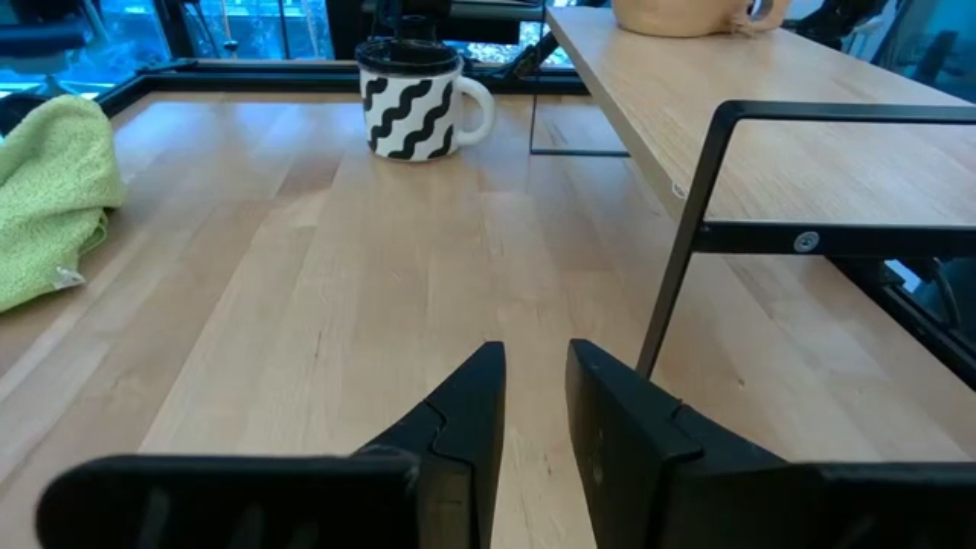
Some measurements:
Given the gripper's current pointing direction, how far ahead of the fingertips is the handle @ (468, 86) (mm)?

441 mm in the pointing direction.

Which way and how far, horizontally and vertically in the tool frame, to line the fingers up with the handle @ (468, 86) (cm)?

Shift 3.6 cm left and 7.0 cm up.

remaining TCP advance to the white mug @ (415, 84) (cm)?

It's 41.1 cm.

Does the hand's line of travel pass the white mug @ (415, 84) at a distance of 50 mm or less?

no

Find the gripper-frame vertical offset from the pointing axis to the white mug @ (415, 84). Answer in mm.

Move the gripper 71 mm up.

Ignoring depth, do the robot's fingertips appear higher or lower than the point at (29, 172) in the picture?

In the picture, the robot's fingertips appear lower than the point at (29, 172).

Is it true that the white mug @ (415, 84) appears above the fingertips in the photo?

Yes.

